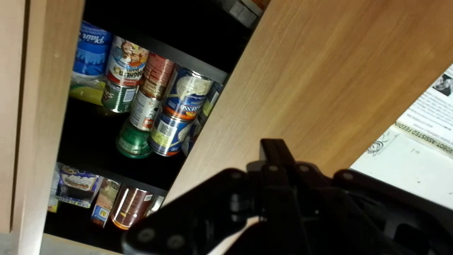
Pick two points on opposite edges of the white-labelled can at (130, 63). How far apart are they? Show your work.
True size ≈ 6.7 cm
Endpoints: (109, 57), (143, 68)
Apparent size = √((143 − 109)² + (68 − 57)²) = 36 px
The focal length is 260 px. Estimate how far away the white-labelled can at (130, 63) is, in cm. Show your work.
Depth = focal length × true size ÷ apparent size = 260 × 6.7 ÷ 36 = 48.4 cm
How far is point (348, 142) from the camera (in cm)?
52.1
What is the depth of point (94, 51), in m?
0.512
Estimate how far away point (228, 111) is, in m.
0.484
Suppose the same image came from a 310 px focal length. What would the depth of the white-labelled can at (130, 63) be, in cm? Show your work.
Depth = focal length × true size ÷ apparent size = 310 × 6.7 ÷ 36 = 57.7 cm
